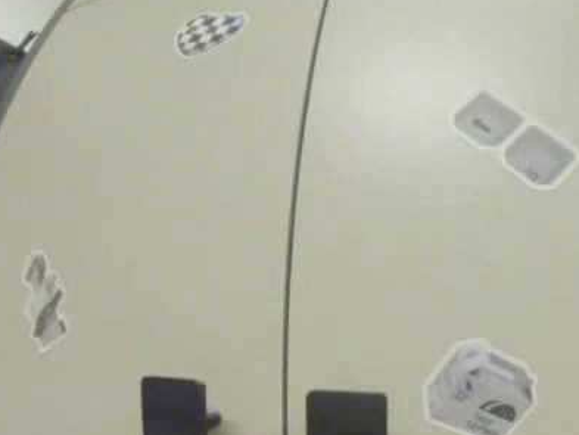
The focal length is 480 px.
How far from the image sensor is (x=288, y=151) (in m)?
0.230

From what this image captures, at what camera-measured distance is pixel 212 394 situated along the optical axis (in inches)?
7.94

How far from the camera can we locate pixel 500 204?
19.1cm

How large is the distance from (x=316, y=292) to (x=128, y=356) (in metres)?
0.103

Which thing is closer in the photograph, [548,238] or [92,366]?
[548,238]

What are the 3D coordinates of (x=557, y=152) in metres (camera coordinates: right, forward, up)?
(0.118, 0.192, 0.040)

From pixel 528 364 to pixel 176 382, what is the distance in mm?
143

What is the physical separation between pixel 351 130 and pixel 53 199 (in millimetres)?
182

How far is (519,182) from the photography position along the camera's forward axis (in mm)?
192

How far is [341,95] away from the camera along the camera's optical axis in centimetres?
23.3

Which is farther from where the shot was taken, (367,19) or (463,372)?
(367,19)

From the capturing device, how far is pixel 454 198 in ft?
0.650

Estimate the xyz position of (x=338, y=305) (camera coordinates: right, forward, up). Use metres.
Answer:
(0.020, 0.197, -0.042)

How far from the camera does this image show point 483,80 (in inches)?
8.46

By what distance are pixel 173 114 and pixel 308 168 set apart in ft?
0.313

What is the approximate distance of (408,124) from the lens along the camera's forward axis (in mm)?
217

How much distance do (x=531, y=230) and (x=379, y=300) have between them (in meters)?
0.074

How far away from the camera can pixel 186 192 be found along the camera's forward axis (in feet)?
0.786

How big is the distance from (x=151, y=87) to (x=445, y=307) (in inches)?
8.78

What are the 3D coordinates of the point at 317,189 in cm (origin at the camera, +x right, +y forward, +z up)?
(1.2, 21.8, 1.5)

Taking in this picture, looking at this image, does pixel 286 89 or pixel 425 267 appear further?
pixel 286 89
